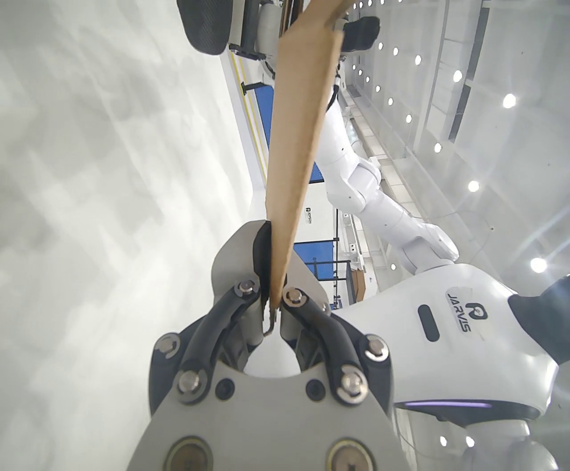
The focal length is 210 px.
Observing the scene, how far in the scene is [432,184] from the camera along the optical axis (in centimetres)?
448.2

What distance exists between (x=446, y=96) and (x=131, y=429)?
18.898 ft

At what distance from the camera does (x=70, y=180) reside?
16.6 cm

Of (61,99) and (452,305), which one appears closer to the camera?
(61,99)

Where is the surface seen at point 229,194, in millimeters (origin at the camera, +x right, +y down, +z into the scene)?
(-107, -112, 532)

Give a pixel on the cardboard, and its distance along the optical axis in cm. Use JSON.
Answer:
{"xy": [298, 147], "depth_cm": 6.7}

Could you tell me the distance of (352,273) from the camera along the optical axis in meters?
2.068

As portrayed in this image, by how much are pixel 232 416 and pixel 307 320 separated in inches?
1.53

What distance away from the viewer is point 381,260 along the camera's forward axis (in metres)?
5.022

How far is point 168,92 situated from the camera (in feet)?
0.992

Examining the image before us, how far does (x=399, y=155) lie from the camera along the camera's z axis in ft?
17.854

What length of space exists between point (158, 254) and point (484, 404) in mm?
544

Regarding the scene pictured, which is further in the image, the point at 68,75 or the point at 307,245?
the point at 307,245

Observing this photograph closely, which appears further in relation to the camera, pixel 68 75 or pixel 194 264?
pixel 194 264

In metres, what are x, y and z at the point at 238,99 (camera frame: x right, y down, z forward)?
(-0.399, -1.652, 2.472)

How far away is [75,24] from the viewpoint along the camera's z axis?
0.163 meters

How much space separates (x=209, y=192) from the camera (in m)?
0.427

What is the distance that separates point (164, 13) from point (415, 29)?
633.8 cm
